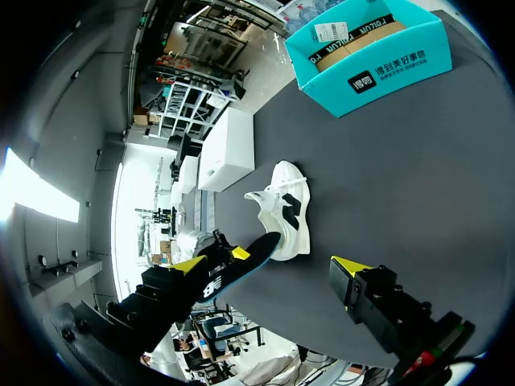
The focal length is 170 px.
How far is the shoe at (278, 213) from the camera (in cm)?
46.7
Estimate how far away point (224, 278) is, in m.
0.31
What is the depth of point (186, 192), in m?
1.81
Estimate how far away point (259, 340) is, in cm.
162.4
